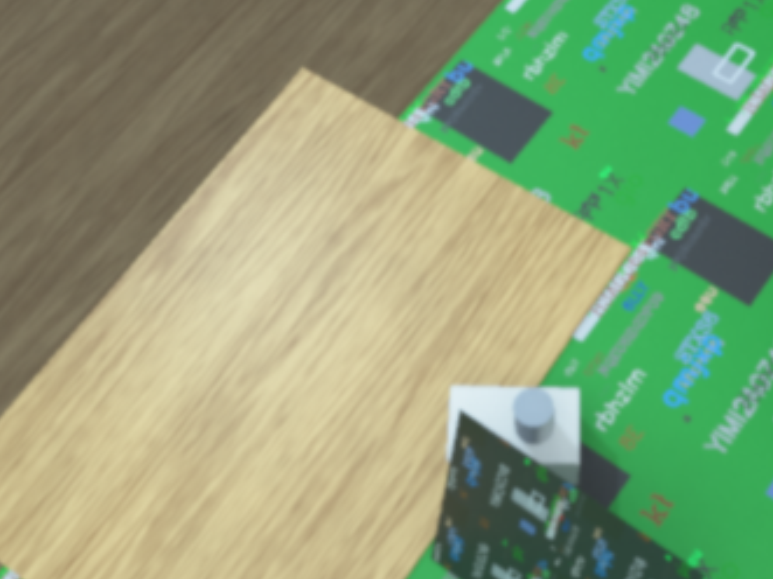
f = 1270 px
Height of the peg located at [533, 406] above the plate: 3cm
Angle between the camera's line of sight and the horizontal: 64 deg
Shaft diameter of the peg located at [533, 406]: 2cm
